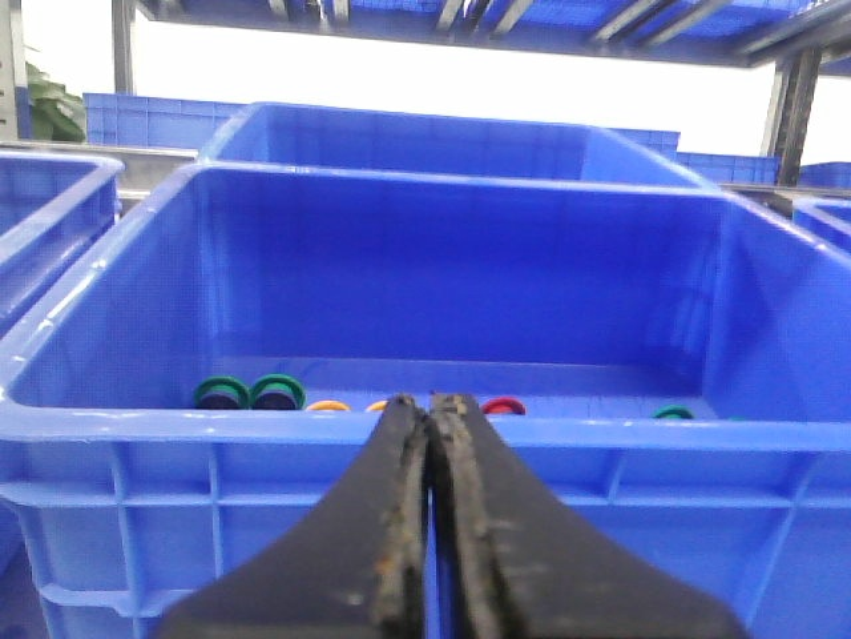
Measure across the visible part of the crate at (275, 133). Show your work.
Actual size ≈ 43.1 cm
Edges: (218, 130), (660, 156)
Apparent size = sqrt((660 - 218)^2 + (156 - 130)^2) = 443 px
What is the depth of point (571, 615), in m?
0.053
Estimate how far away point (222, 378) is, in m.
0.440
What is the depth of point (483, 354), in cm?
55.8
